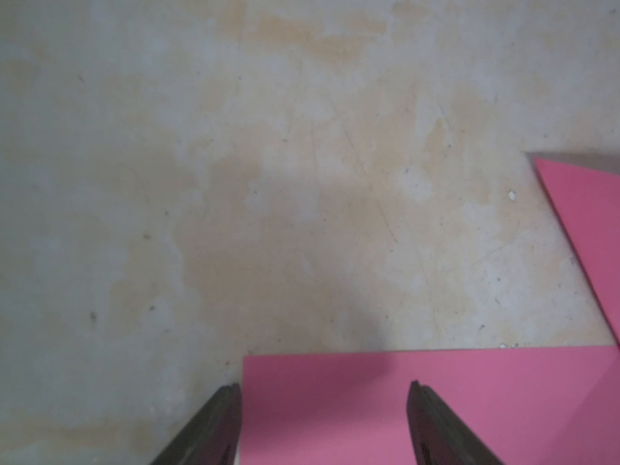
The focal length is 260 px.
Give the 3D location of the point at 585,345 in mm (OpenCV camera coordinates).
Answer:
(133, 51, 121)

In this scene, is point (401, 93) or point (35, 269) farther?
point (401, 93)

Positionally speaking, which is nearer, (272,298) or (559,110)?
(272,298)

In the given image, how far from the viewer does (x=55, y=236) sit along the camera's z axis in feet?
0.265

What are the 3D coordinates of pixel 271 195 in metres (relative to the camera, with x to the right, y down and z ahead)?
(-0.013, -0.012, 0.093)

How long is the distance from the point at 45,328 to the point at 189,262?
4.6cm

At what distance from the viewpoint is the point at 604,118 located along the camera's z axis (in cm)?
11.9

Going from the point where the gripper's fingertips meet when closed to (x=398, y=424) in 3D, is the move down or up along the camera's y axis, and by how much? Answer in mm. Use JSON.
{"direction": "down", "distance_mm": 19}

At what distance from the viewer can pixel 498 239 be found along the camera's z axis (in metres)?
0.110

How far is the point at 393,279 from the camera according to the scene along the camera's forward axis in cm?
10.1

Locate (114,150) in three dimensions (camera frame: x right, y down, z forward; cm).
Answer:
(-6.1, -2.4, 8.3)

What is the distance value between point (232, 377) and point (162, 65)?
0.327ft

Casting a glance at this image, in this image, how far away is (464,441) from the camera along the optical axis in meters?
0.063

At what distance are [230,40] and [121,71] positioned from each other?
3.5cm

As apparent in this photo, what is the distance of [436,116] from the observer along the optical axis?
10.3 centimetres

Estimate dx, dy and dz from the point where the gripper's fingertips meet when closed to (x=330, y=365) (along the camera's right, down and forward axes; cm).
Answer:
(0.6, -0.6, 0.3)

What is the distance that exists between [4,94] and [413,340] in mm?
154

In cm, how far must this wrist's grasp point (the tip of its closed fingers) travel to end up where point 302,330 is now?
2.0

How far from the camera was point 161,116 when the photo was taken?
8.6 cm

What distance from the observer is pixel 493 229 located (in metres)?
0.109

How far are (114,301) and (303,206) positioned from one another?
6.8 centimetres

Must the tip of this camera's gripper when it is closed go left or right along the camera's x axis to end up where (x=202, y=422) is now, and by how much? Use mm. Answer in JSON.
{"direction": "left", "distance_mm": 32}

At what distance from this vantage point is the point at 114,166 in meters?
0.083
